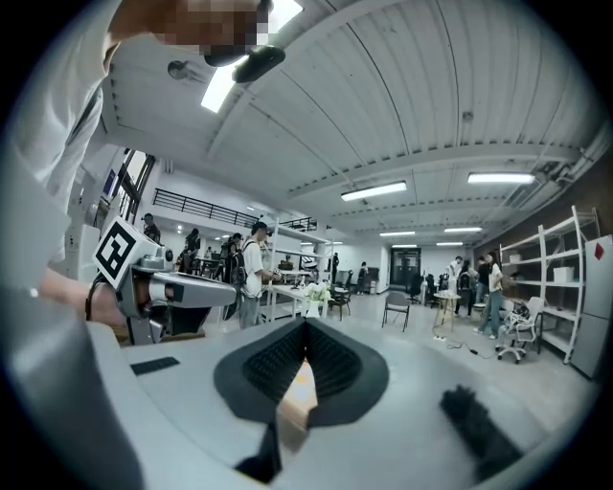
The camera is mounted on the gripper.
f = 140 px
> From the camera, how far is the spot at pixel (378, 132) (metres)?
Approximately 1.478 metres.
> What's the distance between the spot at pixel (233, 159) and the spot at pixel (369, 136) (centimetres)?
I get 224.2 centimetres.
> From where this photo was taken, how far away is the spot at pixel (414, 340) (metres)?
Close to 1.885 metres.
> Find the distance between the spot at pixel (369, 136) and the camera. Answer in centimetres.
Around 157.3 centimetres.
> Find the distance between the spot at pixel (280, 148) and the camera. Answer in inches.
76.5 inches or so.
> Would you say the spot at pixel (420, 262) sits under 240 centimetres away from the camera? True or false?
False.
